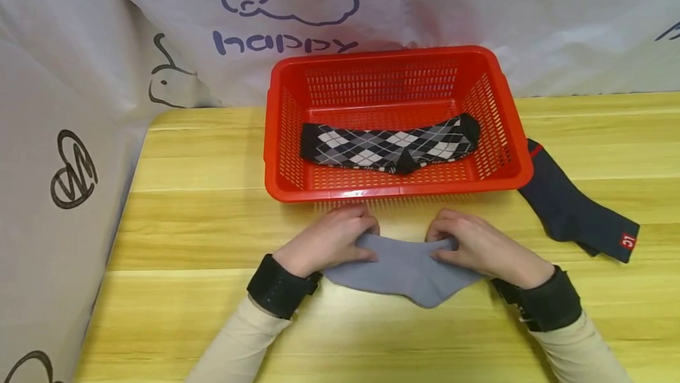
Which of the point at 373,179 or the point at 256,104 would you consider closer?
the point at 373,179

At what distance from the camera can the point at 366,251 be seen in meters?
0.45

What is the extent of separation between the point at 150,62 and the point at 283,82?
0.20 metres

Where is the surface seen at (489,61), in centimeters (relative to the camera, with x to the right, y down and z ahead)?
(23.2, -22.4, 48.9)

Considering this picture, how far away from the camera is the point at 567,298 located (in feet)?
1.16

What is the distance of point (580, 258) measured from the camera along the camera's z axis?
465mm

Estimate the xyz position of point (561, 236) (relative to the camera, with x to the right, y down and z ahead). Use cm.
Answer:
(33.1, 7.4, 47.9)

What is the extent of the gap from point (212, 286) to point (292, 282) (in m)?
0.18

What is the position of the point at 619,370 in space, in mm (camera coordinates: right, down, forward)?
(297, 210, 344)

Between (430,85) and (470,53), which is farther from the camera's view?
(430,85)

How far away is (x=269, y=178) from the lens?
0.43 meters

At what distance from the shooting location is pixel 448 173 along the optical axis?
53.2 cm

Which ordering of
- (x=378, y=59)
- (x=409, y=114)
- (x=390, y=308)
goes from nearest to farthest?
(x=390, y=308)
(x=378, y=59)
(x=409, y=114)

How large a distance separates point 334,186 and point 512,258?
283 millimetres

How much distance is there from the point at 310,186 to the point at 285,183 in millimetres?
76

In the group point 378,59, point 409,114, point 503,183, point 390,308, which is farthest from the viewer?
point 409,114

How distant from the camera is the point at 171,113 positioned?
0.62m

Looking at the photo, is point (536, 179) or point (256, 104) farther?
point (256, 104)

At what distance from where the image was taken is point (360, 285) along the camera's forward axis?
0.47 meters

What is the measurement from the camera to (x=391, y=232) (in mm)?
502

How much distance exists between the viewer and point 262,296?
14.81 inches

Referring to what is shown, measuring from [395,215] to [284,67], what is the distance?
0.31m

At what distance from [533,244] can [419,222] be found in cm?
17.1
